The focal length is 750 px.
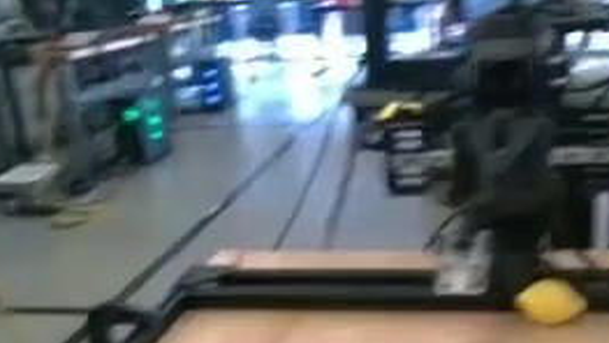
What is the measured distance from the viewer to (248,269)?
0.897 m

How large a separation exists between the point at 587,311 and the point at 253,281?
376 millimetres

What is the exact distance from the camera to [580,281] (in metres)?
0.764

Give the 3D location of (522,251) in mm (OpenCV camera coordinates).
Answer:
(224, 82, 753)

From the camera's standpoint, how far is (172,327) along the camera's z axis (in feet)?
2.622

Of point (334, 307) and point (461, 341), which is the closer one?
point (461, 341)

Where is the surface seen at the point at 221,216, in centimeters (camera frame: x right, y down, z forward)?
(-44.2, 25.1, 408.2)

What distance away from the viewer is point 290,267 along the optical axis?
35.40 inches

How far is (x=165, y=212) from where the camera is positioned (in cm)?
429.6

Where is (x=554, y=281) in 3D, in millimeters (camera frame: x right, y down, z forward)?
(256, 112, 745)

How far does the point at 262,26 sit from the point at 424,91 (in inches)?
168.91

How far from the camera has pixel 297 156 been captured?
501.1 cm

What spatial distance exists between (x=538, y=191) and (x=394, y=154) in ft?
0.376

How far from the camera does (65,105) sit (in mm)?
4868

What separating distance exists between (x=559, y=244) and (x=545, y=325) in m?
0.165

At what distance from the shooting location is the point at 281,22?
540.9cm

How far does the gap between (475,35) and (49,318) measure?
2.831 metres

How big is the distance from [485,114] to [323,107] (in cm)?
485.5

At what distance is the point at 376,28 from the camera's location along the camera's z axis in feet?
4.239
